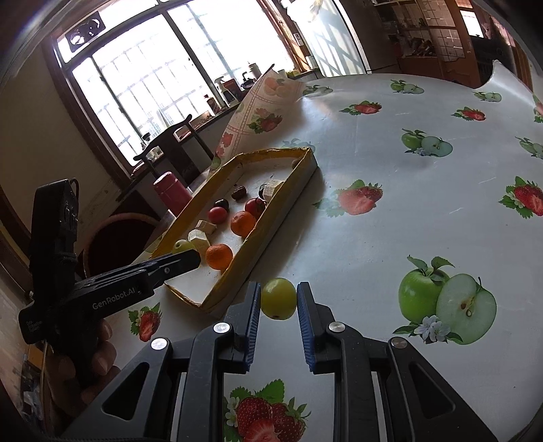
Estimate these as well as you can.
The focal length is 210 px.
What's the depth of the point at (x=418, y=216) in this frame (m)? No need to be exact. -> about 0.19 metres
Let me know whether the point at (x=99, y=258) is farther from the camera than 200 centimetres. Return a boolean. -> false
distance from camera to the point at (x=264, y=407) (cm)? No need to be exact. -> about 12 centimetres
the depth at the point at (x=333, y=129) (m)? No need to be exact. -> about 0.37 metres
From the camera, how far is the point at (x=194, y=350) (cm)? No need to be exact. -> about 6 centimetres
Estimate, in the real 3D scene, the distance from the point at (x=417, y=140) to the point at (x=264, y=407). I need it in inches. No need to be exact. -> about 16 inches
